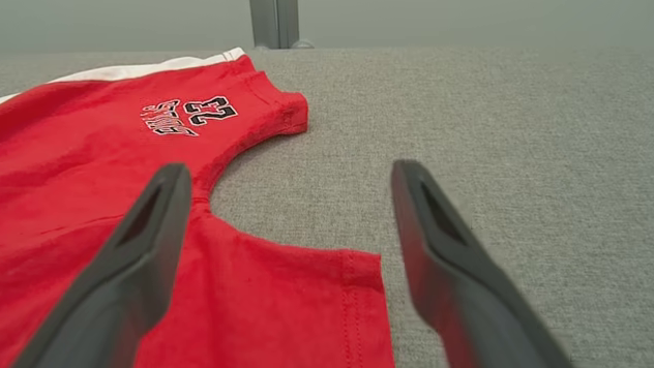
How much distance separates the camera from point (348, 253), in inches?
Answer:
Depth: 8.3 inches.
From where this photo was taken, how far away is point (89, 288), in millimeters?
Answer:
It's 76 millimeters away.
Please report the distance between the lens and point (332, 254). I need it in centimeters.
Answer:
21.4 centimeters, roughly.
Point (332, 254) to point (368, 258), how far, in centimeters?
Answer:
It's about 1.5 centimeters.
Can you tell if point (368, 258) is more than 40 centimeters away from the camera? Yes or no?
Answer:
No.
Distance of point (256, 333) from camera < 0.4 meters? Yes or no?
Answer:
Yes.
